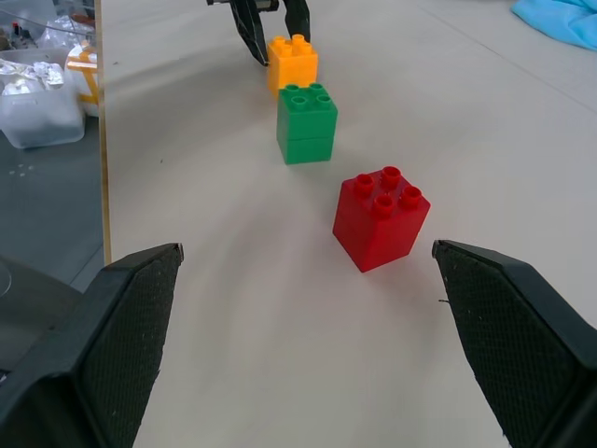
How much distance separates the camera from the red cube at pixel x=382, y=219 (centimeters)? 16.9 centimeters.
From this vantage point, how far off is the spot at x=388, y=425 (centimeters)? 13.4 centimeters.
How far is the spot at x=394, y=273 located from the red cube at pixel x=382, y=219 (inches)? 1.5 inches.
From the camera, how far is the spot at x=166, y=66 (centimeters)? 33.9 centimeters.
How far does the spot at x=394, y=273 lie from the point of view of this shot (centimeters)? 19.3 centimeters.
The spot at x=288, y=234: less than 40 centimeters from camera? Yes.
